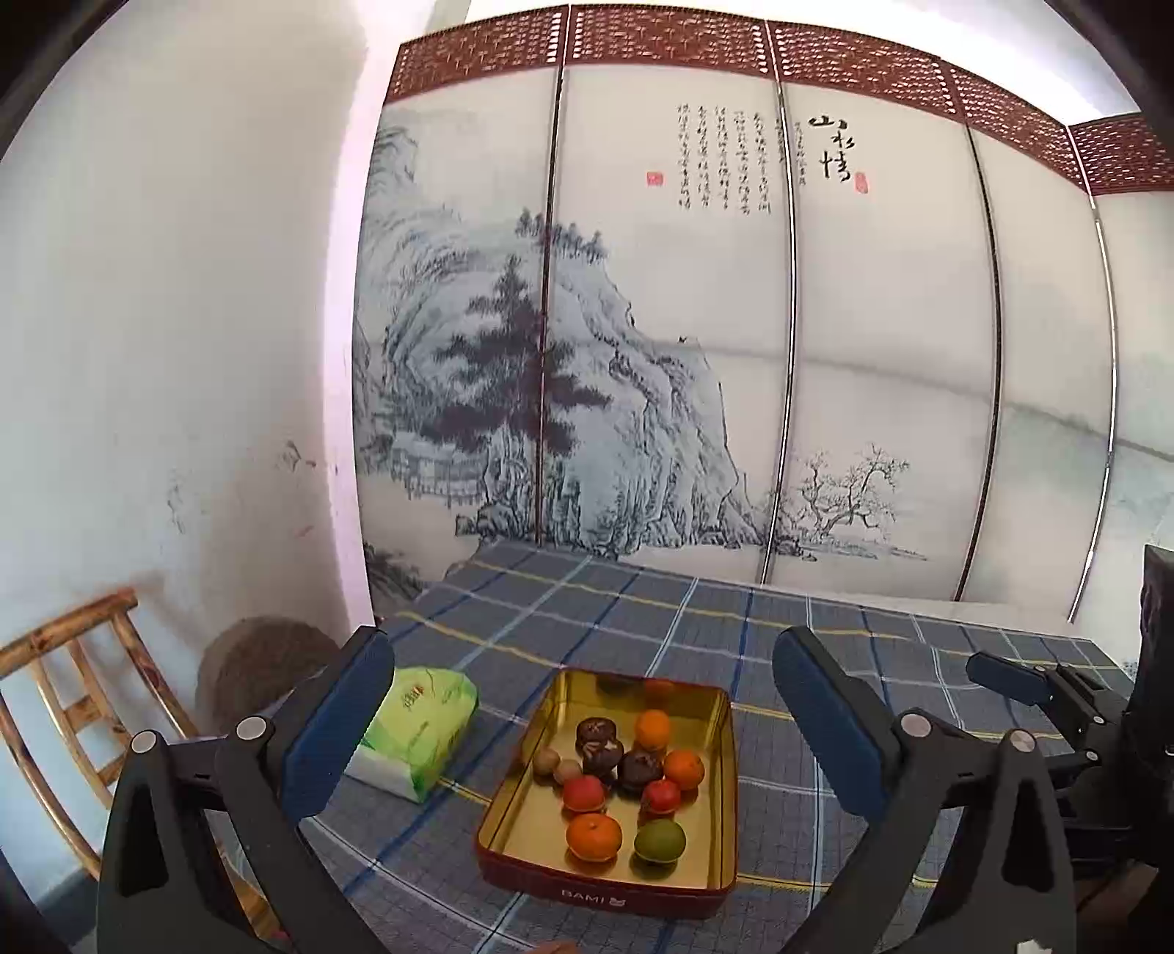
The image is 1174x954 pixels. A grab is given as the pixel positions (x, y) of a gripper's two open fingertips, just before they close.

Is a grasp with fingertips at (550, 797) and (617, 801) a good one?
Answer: Yes

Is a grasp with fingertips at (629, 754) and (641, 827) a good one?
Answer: Yes

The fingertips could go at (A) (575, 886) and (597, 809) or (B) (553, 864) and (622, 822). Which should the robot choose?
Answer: B

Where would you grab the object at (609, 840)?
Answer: [[558, 868], [623, 823]]

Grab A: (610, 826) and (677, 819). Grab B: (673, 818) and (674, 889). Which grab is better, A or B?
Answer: B

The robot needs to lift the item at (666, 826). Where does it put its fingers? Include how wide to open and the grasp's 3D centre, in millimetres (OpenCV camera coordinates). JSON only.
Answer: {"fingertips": [[649, 888], [663, 817]], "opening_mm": 72, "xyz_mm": [55, 264, 260]}

